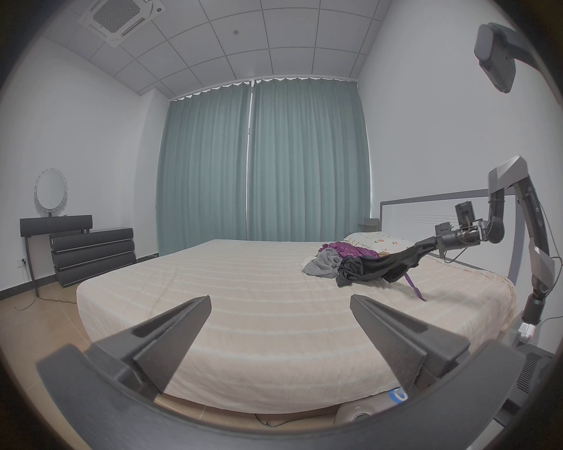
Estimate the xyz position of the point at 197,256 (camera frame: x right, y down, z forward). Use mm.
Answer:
(-594, 221, 986)

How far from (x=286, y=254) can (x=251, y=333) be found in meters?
0.800

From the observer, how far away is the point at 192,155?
200.3cm

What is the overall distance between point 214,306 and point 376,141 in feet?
7.407

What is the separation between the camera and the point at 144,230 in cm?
188.6

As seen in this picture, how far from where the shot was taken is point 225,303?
45.9 cm

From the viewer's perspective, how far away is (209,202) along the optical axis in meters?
2.032

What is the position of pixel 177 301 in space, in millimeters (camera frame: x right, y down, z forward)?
(-355, 262, 429)

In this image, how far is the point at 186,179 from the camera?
203.3 cm

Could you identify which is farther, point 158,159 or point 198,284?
point 158,159

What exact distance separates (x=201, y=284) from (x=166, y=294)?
15.2 centimetres

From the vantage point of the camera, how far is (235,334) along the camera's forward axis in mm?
324

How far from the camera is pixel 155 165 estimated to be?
1.985 m

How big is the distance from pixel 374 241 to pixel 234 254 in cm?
107.3

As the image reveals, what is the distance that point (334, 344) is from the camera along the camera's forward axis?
285 millimetres

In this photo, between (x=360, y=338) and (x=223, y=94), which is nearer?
(x=360, y=338)

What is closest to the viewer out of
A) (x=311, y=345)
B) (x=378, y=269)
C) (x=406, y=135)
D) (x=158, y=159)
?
(x=311, y=345)

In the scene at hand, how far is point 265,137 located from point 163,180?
178.5 cm

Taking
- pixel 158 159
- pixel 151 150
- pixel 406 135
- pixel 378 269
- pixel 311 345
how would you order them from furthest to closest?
pixel 158 159, pixel 151 150, pixel 406 135, pixel 378 269, pixel 311 345

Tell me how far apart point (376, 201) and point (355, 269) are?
1.499m

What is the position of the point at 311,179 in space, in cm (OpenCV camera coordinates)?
(40.2, -59.5, 191.4)

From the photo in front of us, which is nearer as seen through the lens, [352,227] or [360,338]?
[360,338]

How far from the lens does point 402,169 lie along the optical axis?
46.48 inches
